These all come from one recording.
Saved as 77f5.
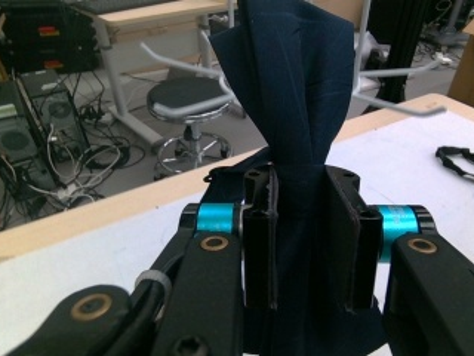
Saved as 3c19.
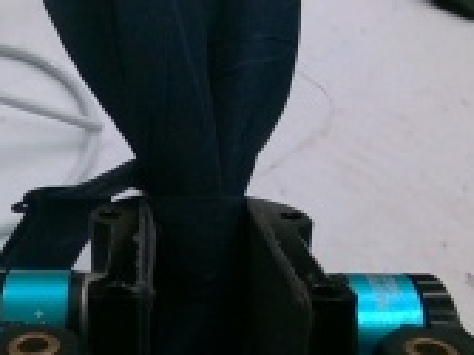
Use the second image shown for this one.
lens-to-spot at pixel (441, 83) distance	38.2 centimeters
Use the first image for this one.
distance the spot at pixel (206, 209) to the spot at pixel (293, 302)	3.4 centimeters
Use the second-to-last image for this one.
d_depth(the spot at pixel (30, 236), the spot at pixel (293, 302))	33.3 centimeters
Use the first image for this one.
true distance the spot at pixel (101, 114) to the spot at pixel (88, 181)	59.1 centimeters
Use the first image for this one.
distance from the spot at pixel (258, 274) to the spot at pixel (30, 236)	43.4 centimeters
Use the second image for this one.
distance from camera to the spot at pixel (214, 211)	8.7 centimeters
